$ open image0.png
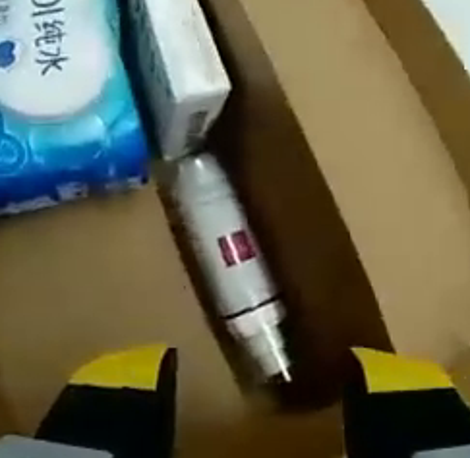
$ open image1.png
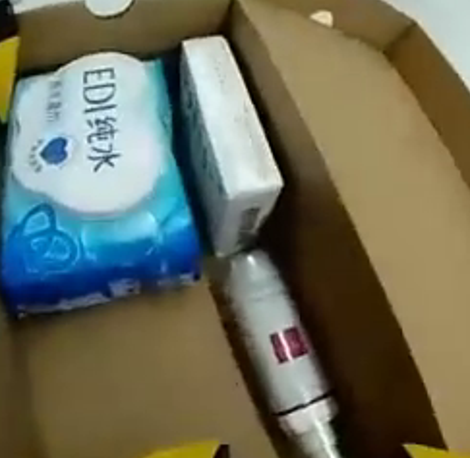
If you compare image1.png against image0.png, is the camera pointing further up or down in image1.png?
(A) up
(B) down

(A)

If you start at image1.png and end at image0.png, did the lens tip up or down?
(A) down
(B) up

(A)

